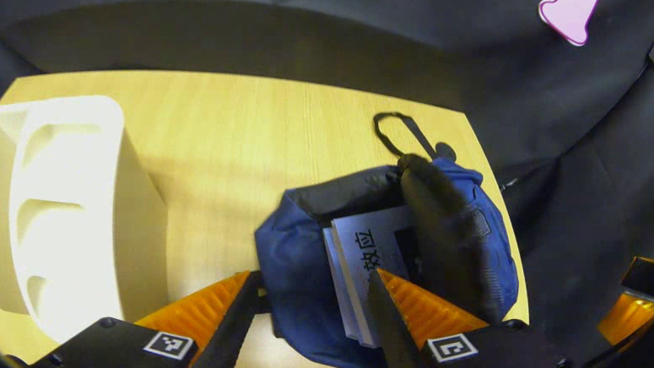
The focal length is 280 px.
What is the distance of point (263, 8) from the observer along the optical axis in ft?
0.967

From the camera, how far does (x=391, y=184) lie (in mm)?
313

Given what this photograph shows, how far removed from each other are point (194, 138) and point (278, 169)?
0.443ft

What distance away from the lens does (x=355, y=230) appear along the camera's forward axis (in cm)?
28.9

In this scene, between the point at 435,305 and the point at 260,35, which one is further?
the point at 260,35

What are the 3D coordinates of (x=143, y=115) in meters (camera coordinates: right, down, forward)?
(-0.286, -0.117, 0.334)

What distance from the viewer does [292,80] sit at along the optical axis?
0.463m

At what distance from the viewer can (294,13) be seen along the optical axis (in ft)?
1.021

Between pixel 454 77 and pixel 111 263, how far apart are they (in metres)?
0.590

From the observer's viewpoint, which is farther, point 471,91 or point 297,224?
point 471,91

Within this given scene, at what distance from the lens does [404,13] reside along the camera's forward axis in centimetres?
31.1

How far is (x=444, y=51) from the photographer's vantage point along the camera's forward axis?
15.00 inches

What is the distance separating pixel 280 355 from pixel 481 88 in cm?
64.3

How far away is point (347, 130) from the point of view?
0.453 metres

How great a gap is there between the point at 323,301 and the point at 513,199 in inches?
25.07

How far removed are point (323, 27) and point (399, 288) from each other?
0.395 metres

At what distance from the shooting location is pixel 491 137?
1.782 ft

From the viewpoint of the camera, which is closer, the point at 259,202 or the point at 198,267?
the point at 198,267

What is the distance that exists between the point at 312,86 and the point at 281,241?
33.6 centimetres

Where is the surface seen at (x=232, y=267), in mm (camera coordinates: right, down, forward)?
(-114, 116, 297)

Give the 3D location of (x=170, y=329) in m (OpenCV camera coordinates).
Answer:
(-0.062, 0.067, 0.078)

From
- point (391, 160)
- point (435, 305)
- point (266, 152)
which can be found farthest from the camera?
point (391, 160)

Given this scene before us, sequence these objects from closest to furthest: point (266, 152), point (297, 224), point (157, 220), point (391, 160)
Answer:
point (157, 220) → point (297, 224) → point (266, 152) → point (391, 160)
